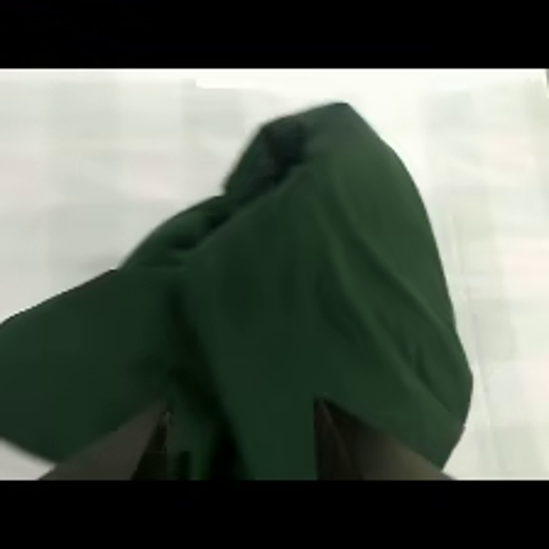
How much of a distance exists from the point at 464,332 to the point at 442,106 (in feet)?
0.530

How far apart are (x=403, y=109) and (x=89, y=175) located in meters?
0.217

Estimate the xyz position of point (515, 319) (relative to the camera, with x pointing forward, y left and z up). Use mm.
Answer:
(362, -178, -10)

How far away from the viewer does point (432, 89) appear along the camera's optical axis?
0.397m

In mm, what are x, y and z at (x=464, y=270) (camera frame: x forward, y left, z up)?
(366, -147, 22)

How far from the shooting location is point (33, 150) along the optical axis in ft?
1.104

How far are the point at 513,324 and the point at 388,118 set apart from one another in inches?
6.31

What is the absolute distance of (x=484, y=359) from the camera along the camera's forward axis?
35.1 cm

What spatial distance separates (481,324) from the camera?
1.171 feet

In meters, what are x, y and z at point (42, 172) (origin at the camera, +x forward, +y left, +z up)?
(0.334, 0.116, 0.079)

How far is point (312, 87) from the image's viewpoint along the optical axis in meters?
0.381

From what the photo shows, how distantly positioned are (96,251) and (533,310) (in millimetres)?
279

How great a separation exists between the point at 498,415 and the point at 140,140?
278 millimetres

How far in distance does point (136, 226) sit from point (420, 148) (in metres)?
0.200

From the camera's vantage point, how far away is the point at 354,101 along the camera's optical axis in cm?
38.4

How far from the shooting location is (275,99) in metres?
0.375

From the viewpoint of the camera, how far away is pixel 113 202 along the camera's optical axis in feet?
1.110

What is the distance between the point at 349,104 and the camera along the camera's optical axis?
38.0cm
